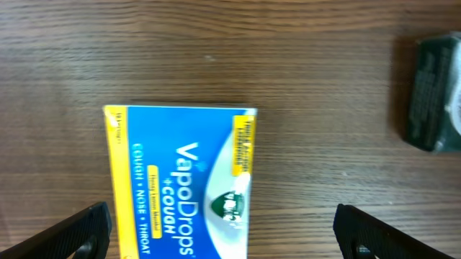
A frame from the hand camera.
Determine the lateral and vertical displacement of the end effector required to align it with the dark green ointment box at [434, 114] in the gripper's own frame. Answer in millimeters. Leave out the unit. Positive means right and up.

118, 23

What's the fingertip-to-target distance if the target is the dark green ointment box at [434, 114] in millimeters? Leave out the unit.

131

